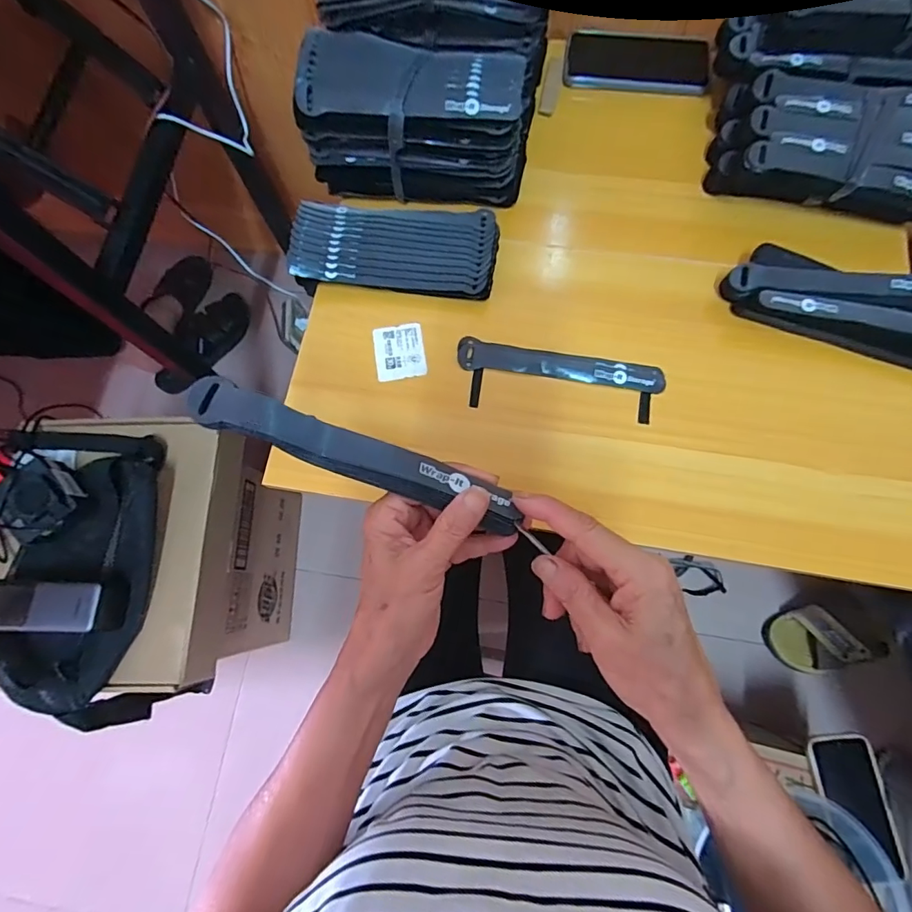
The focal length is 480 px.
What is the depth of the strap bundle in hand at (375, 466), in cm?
26.3
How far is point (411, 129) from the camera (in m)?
0.419
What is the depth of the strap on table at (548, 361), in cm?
46.5
